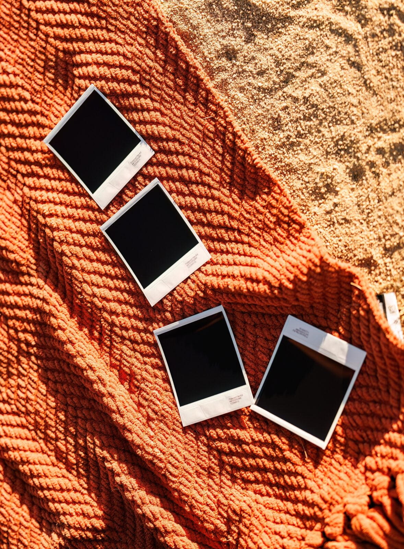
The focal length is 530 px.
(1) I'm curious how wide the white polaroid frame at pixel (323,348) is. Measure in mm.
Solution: 88 millimeters wide.
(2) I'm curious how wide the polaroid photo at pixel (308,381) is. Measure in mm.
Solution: 89 millimeters wide.
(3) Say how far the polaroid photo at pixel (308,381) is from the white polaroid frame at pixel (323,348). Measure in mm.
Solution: Approximately 37 millimeters.
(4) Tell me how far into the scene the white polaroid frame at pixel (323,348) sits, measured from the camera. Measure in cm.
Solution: Roughly 53.7 centimeters from the viewpoint.
